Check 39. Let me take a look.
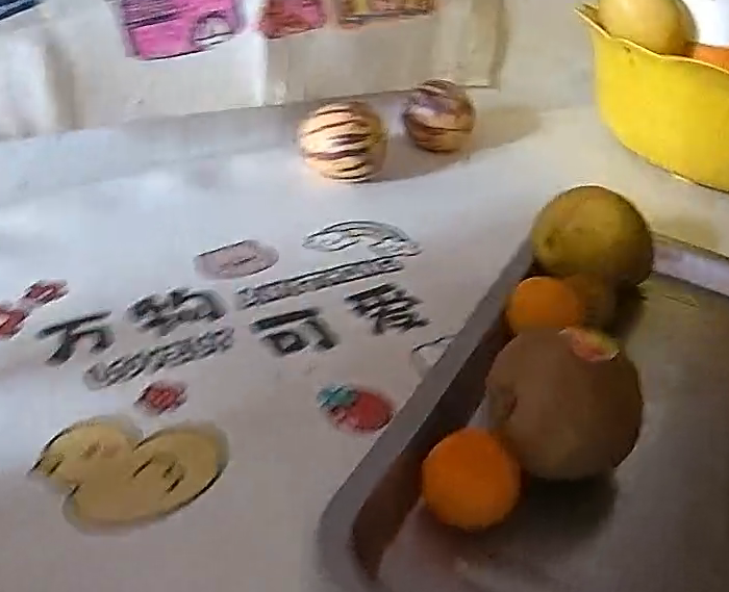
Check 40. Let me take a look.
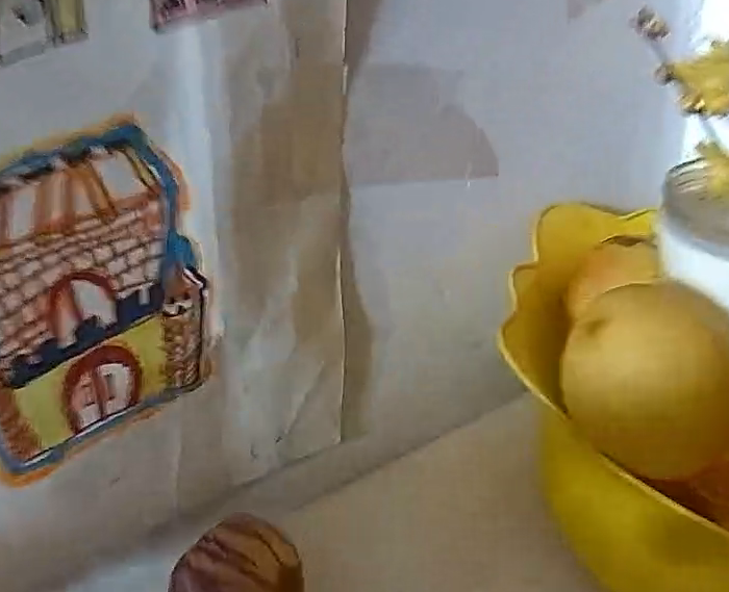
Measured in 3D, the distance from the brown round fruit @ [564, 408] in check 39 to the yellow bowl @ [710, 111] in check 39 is 0.308 m.
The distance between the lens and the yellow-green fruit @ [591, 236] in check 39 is 0.367 m.
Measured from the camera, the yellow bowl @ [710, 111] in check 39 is 0.467 m away.
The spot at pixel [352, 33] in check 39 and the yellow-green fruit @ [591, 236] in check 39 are 0.230 m apart.
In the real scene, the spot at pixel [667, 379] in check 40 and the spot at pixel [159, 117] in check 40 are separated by 0.156 m, point to point.
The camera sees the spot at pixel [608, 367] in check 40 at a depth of 0.209 m.
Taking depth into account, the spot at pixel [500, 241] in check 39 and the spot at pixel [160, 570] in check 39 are 0.272 m apart.
